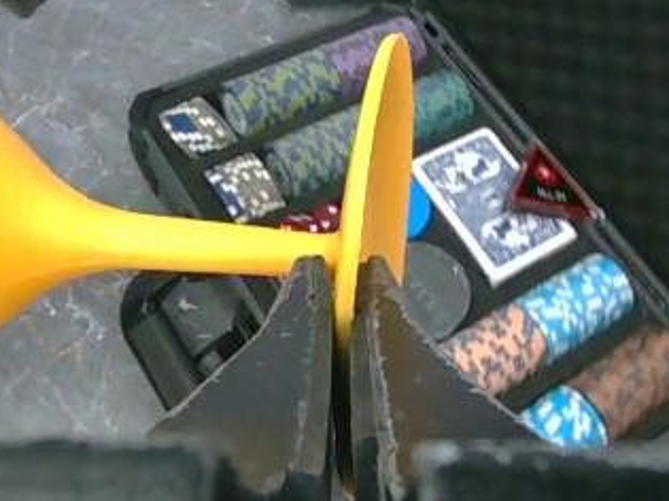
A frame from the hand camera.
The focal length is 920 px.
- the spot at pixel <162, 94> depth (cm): 55.9
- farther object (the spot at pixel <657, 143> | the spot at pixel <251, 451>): spot at pixel <657, 143>
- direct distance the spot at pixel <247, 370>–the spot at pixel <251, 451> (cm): 2.3
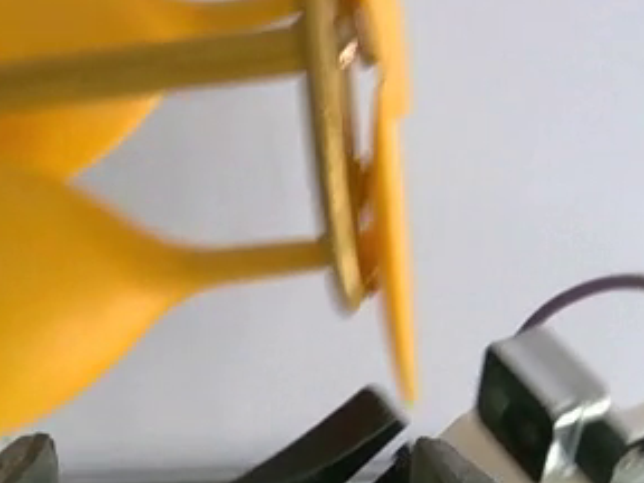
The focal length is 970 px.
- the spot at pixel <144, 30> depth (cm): 26.7
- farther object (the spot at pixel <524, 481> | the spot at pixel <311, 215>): spot at pixel <311, 215>
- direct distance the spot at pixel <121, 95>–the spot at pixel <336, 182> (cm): 4.7
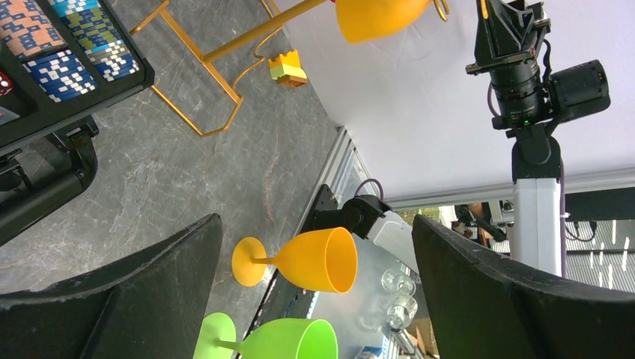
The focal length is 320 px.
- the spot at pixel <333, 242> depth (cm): 44.6
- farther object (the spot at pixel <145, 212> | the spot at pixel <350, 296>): spot at pixel <350, 296>
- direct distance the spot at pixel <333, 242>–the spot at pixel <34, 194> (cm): 32.2
